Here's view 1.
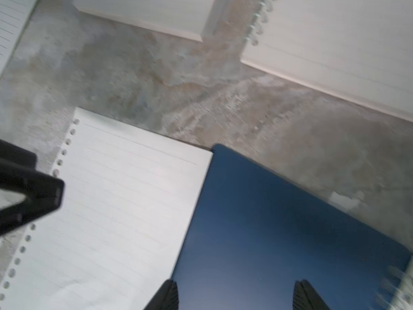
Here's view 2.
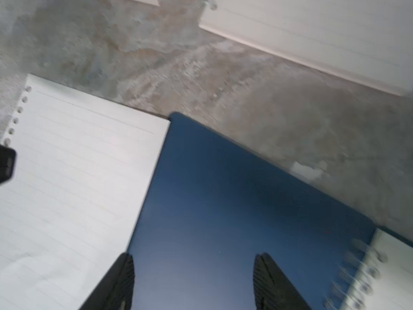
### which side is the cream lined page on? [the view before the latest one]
Left.

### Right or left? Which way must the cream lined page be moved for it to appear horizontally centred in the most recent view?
Right.

